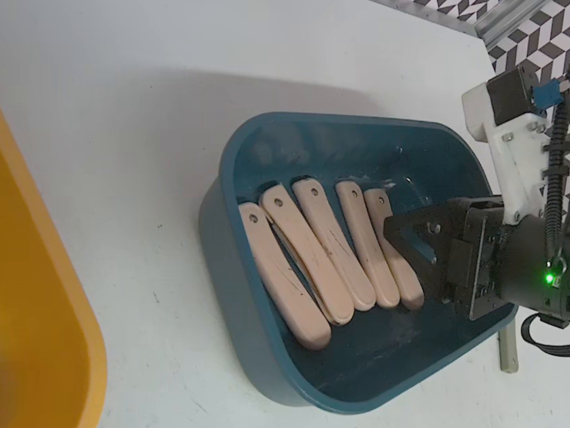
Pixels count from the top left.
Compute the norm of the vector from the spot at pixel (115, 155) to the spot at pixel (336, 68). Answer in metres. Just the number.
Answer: 0.212
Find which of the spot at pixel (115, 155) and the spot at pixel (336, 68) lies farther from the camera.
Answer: spot at pixel (336, 68)
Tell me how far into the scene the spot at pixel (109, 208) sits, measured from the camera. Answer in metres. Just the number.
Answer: 0.280
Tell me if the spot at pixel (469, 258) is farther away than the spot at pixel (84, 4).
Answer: Nope.
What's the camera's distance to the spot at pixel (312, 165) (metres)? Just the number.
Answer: 0.345
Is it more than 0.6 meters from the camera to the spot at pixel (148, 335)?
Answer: Nope.
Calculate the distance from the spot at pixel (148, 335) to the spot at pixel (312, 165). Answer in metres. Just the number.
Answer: 0.152
